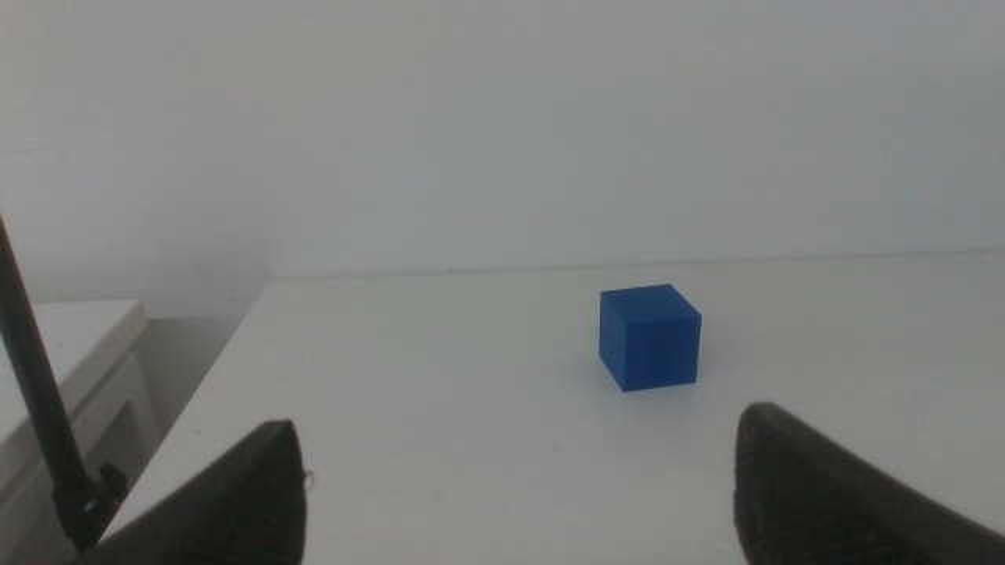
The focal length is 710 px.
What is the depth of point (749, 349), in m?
0.511
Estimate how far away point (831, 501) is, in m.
0.089
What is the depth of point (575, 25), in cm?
56.3
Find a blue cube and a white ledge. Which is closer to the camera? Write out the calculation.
Blue cube: at (650, 336), depth: about 44.9 cm
White ledge: at (71, 339), depth: about 55.9 cm
Compare the depths: 44.9 < 55.9
Answer: blue cube
